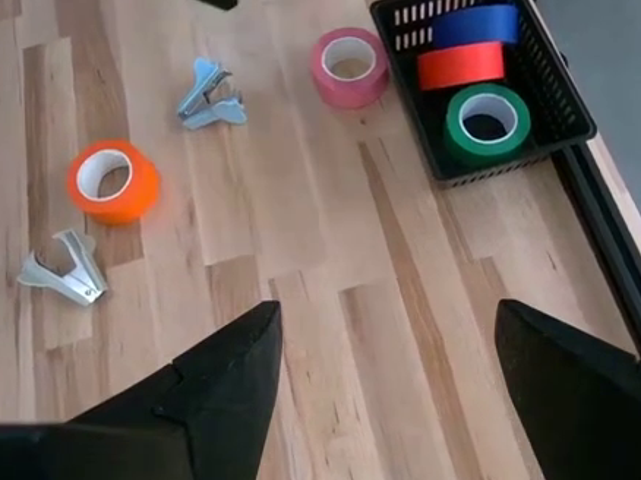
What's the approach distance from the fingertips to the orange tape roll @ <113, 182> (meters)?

0.273

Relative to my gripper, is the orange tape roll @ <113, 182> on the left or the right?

left

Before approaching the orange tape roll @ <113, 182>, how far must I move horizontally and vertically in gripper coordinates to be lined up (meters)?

left by 0.201 / down by 0.036

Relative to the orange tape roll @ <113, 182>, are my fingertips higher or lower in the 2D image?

lower

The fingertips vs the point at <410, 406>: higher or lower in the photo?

higher

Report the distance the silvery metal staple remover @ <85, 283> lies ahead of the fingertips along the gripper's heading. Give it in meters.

0.209

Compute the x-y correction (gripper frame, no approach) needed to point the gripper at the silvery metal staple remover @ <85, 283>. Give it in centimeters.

left by 20.1 / down by 9.4

